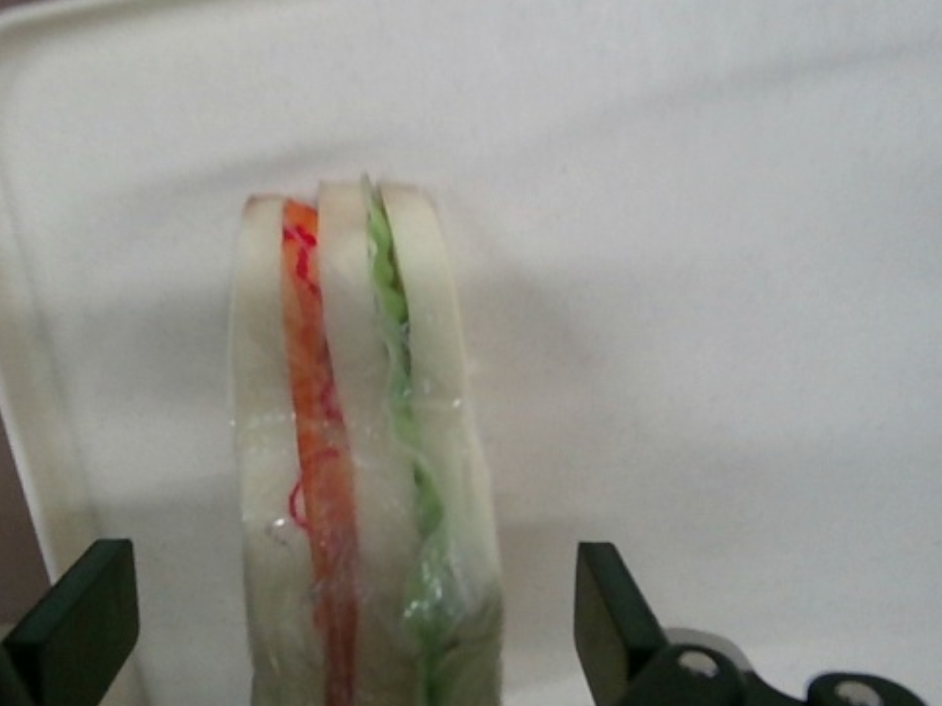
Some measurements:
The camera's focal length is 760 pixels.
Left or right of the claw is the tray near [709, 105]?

right

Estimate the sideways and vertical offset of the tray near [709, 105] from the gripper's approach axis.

right by 83 millimeters, then up by 98 millimeters

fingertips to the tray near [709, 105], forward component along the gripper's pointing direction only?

roughly 35 millimeters

